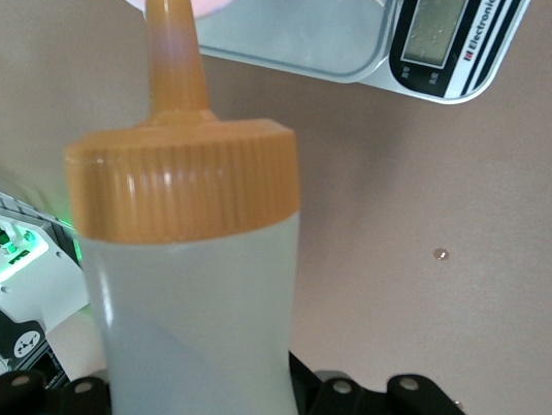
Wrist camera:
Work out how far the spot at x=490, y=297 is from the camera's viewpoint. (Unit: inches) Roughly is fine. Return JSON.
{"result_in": 12}
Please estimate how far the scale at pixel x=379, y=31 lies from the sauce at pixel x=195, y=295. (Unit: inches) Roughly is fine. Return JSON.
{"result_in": 6}
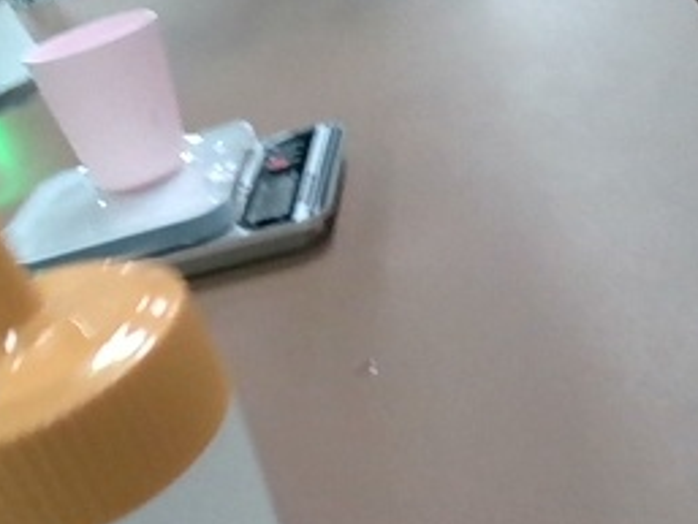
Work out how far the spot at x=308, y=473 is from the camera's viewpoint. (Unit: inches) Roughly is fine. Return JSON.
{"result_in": 15}
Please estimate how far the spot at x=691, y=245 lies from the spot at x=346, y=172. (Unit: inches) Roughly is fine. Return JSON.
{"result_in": 10}
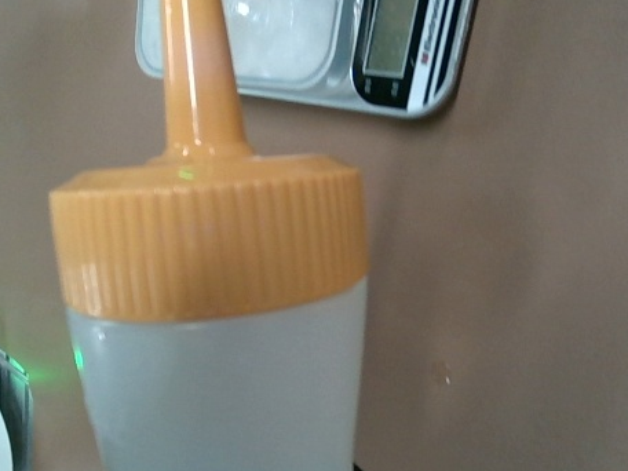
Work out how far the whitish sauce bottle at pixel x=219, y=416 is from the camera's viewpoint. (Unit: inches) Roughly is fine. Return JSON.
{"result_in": 3}
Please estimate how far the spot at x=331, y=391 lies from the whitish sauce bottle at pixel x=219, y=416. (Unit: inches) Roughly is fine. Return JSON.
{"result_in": 2}
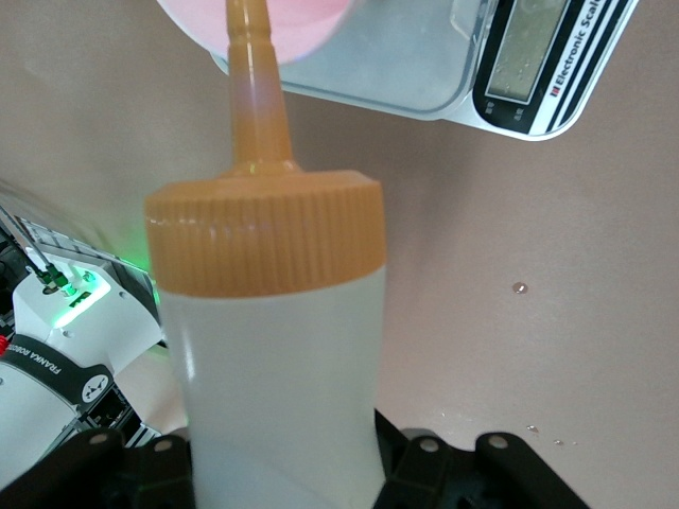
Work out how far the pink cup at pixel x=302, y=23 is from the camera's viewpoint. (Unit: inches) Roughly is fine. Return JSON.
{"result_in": 5}
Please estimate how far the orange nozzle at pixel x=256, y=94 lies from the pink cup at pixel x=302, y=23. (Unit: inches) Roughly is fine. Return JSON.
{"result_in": 2}
